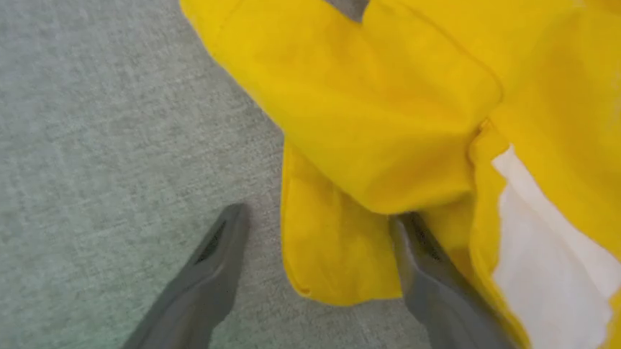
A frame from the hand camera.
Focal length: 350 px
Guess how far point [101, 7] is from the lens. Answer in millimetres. 100
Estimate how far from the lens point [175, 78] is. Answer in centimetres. 9.8
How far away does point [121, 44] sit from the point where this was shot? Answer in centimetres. 9.8
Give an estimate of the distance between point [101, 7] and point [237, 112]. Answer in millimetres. 48
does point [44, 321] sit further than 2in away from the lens yes
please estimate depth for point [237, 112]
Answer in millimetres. 98
